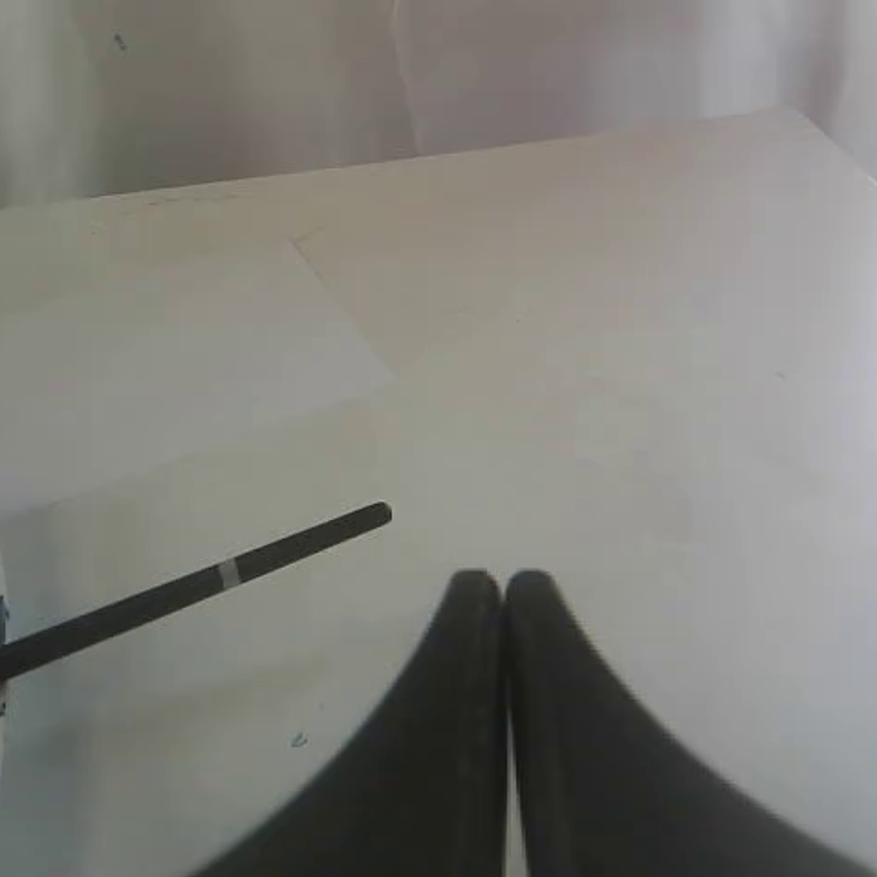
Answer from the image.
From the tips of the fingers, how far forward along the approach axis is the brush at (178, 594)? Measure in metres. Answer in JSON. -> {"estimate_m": 0.161}
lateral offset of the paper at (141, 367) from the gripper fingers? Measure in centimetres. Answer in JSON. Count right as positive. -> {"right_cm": -18.3}
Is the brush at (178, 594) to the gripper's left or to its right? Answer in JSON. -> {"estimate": "left"}
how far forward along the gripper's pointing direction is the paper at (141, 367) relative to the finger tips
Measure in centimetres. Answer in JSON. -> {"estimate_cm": 36.6}
